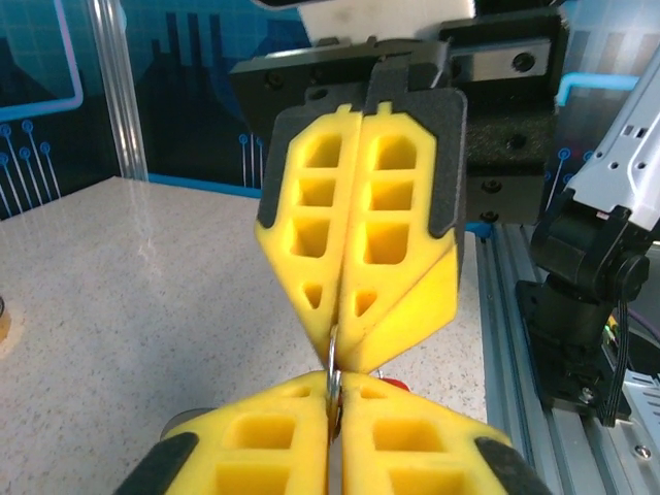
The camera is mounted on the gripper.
From the viewpoint of this photo, the spot at pixel (135, 419) is three hundred thirteen millimetres away.
From the viewpoint of this photo, the spot at pixel (361, 210) is ninety-five millimetres away.
From the viewpoint of this photo, the spot at pixel (440, 269) is eighty-nine millimetres away.
From the viewpoint of this photo, the spot at pixel (128, 365) is three hundred sixty-two millimetres away.
From the viewpoint of this photo, the spot at pixel (101, 400) is three hundred twenty-seven millimetres away.
